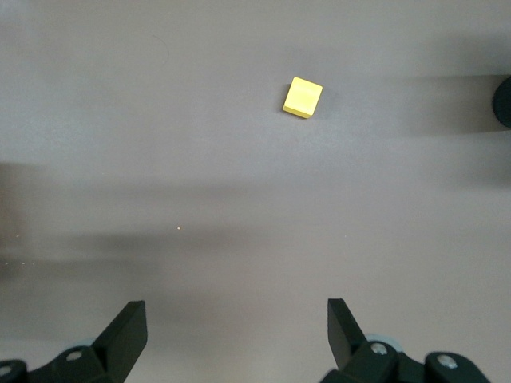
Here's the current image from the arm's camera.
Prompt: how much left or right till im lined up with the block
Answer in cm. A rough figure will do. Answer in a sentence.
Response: The lateral move that lines the hand up with the block is 9 cm to the right.

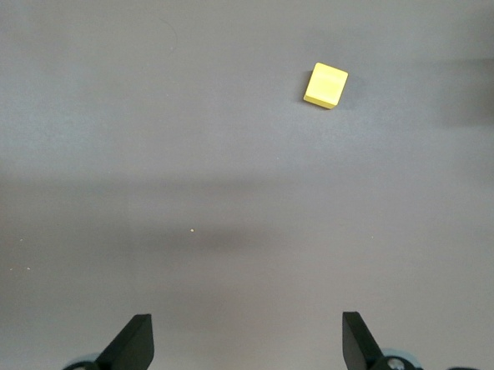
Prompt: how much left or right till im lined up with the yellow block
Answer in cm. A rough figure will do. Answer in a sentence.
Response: The lateral move that lines the hand up with the yellow block is 10 cm to the right.

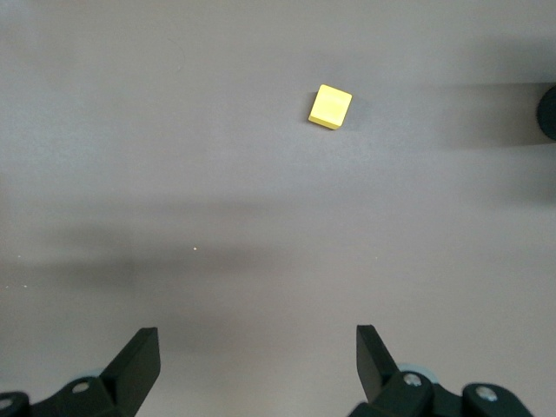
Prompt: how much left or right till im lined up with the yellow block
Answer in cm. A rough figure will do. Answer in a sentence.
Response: The lateral move that lines the hand up with the yellow block is 9 cm to the right.

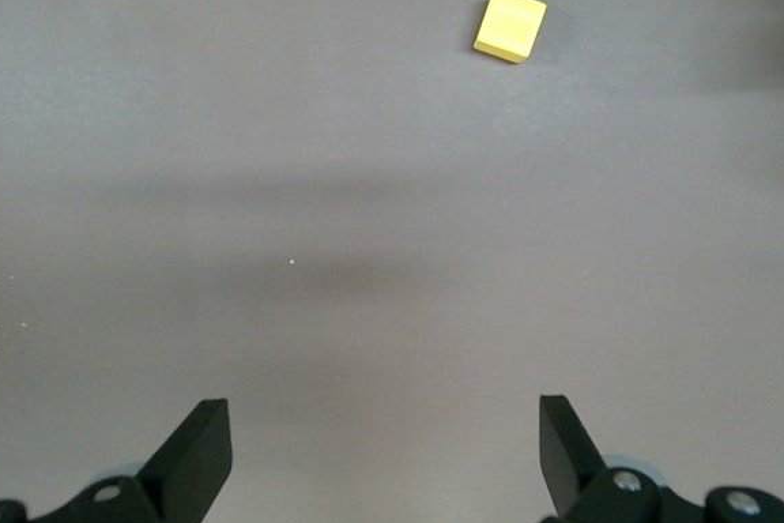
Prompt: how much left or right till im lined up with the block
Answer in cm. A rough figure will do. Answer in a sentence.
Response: The lateral move that lines the hand up with the block is 10 cm to the right.

